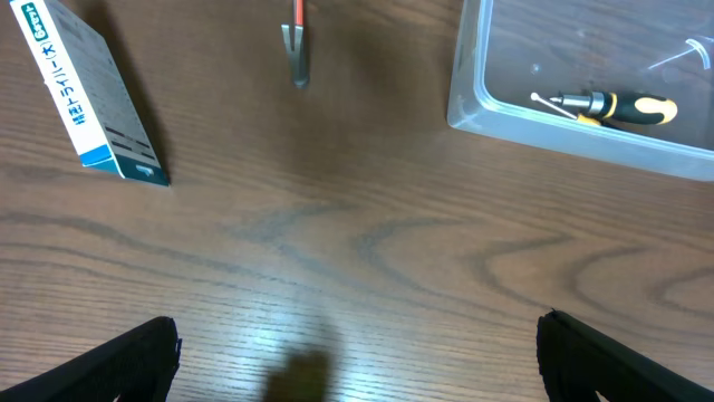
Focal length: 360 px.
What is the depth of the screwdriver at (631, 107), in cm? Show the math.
Physical size: about 12.4 cm
Edge pixels: (550, 98), (676, 113)
Apparent size = sqrt((676 - 550)^2 + (113 - 98)^2) = 127 px
Depth = focal length * physical size / apparent size = 360 * 12.4 / 127 = 35.1 cm
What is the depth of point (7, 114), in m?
0.30
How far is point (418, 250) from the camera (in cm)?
33.8
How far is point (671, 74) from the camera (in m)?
0.38
